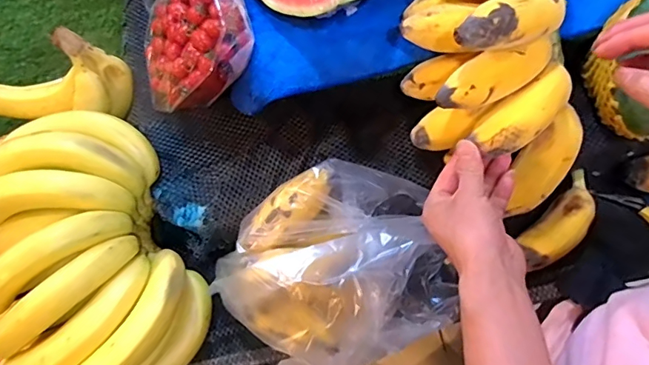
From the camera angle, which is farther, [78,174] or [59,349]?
[78,174]

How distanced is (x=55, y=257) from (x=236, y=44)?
0.873 ft

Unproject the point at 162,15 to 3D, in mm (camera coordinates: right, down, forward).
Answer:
(-179, -184, 505)

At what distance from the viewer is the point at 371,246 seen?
0.45m

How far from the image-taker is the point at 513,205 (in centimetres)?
50.4

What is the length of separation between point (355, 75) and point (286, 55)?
74mm

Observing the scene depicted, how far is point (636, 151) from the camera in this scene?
56.1 cm

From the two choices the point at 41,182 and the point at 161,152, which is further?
the point at 161,152

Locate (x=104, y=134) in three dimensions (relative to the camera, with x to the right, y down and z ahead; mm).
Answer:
(-228, -50, 475)

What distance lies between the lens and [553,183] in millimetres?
484

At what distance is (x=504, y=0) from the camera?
37.9 cm

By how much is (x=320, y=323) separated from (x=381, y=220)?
0.394 feet

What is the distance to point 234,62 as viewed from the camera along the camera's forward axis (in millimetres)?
458

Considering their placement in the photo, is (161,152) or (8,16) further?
(8,16)

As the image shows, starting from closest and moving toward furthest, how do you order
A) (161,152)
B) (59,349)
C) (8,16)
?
(59,349)
(161,152)
(8,16)

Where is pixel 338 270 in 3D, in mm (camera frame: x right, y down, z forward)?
(13, 82, 438)

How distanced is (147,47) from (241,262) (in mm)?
271

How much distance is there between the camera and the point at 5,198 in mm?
436

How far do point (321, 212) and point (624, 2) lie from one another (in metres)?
0.40

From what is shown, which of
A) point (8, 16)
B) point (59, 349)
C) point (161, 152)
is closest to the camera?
point (59, 349)

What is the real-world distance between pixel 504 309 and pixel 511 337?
2.0 cm

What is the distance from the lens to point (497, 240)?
387 mm

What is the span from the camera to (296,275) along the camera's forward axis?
42.0 cm
